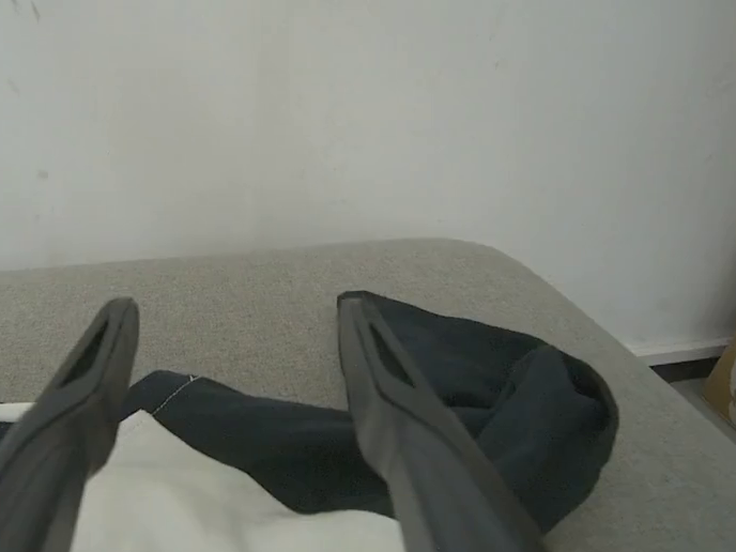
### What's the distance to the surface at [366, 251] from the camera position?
465 millimeters

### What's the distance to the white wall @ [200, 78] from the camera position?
449 millimeters

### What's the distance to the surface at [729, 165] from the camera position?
712 millimeters

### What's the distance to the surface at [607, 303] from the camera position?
796 millimeters

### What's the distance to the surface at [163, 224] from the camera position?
519 millimeters

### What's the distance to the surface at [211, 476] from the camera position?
228 millimeters

